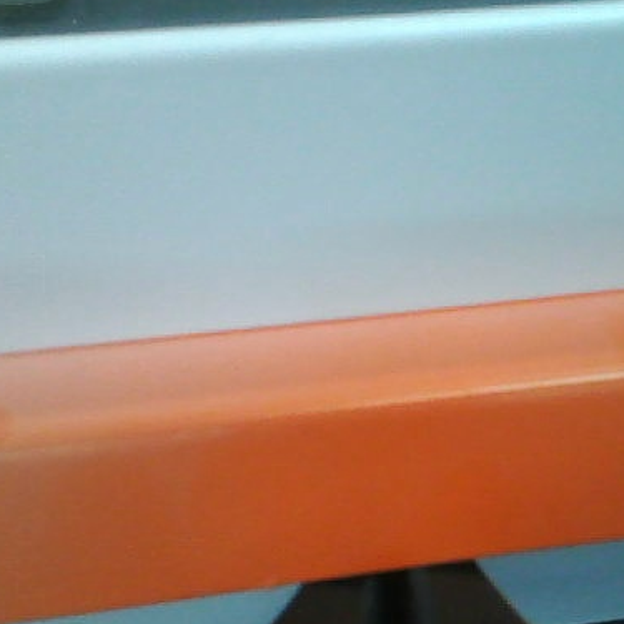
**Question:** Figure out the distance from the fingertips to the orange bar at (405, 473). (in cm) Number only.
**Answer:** 3.7

